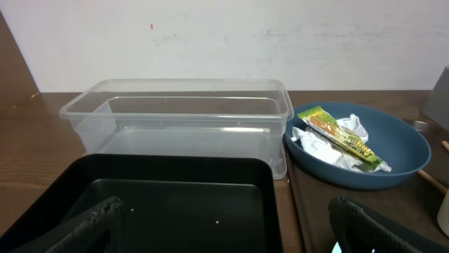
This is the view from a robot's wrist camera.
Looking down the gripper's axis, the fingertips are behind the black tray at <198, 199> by 15.8 cm.
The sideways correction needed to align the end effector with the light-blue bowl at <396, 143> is 27.0 cm to the right.
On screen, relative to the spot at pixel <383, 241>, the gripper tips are higher.
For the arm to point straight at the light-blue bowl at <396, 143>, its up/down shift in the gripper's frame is 10.7 cm down.
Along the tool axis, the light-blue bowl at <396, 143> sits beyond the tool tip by 24.0 cm.
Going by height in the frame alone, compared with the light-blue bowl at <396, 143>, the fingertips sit lower.
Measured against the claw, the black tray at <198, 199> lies left.
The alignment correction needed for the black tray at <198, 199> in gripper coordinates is 3.6 cm to the left and 14.7 cm down.
